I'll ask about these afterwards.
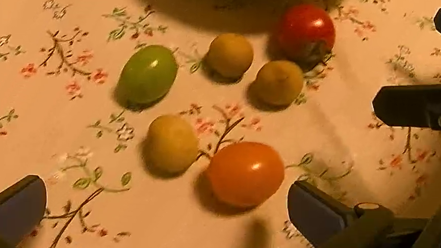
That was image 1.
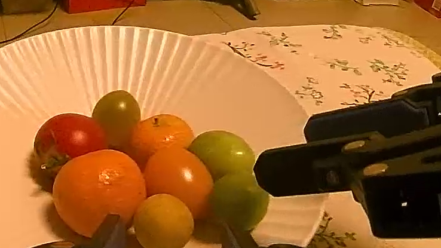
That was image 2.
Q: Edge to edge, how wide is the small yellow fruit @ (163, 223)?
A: Close to 26 mm.
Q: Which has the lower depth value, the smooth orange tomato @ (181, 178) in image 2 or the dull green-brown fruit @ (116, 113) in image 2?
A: The nearer one is the smooth orange tomato.
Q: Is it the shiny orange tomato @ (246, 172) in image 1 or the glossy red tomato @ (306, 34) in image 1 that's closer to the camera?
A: The shiny orange tomato is nearer the lens.
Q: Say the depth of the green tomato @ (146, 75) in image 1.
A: 202 mm or so.
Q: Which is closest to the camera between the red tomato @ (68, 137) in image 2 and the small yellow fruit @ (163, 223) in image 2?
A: The small yellow fruit, by the look of it.
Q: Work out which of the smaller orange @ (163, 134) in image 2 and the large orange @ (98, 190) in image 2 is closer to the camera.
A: It's the large orange.
